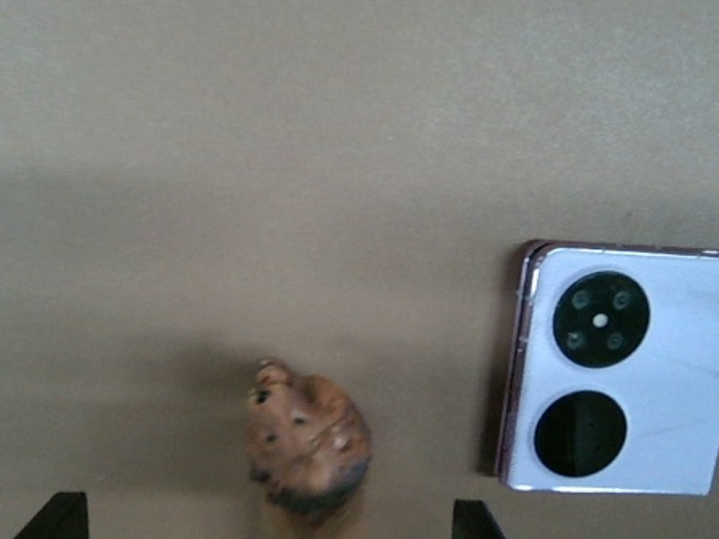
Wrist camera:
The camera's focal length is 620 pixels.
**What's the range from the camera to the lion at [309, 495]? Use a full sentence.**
The distance from the camera to the lion at [309, 495] is 0.180 meters.

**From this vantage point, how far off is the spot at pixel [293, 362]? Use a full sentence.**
The spot at pixel [293, 362] sits 0.208 meters from the camera.

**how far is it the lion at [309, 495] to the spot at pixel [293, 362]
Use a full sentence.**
In the real scene, the lion at [309, 495] and the spot at pixel [293, 362] are separated by 0.046 meters, point to point.

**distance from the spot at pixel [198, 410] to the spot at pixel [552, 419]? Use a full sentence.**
A string stretched from the spot at pixel [198, 410] to the spot at pixel [552, 419] would measure 0.117 meters.

